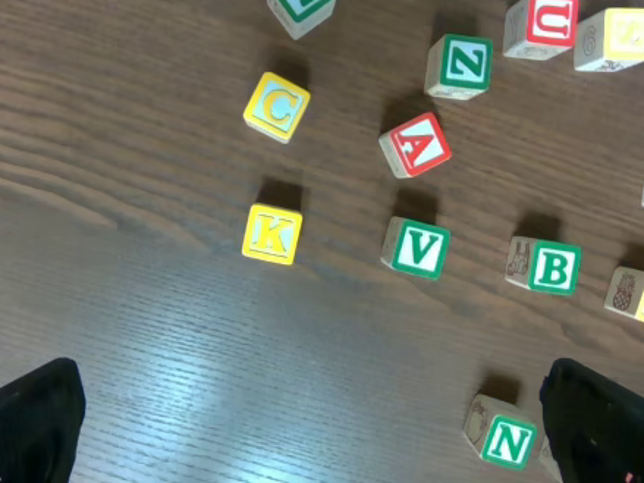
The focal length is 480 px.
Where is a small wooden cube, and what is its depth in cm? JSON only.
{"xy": [459, 55], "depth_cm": 27.4}
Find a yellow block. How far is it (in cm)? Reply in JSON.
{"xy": [273, 223], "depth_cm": 27.3}
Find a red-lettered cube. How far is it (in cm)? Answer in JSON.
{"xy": [414, 144], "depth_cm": 27.5}
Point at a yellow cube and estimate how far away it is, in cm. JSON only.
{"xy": [280, 100], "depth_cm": 26.9}
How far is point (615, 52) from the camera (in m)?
0.280
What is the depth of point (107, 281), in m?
0.298
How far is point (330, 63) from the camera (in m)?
0.299
